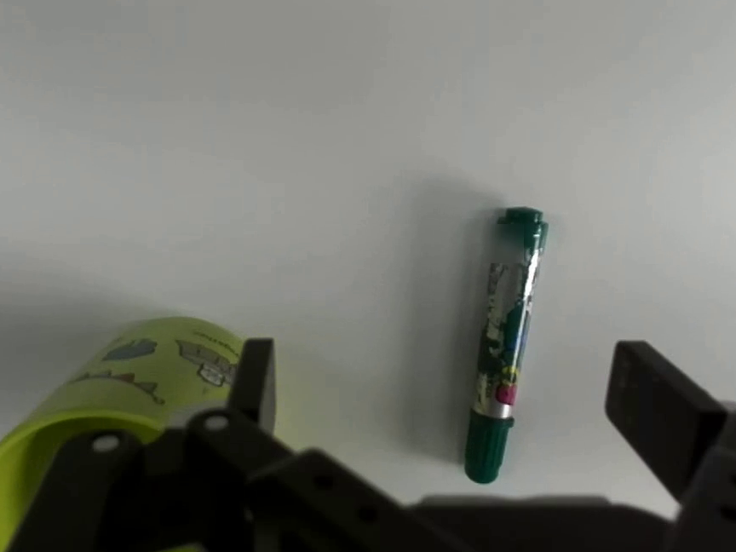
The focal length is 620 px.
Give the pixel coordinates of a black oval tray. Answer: No black oval tray visible.
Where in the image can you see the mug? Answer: (147,358)
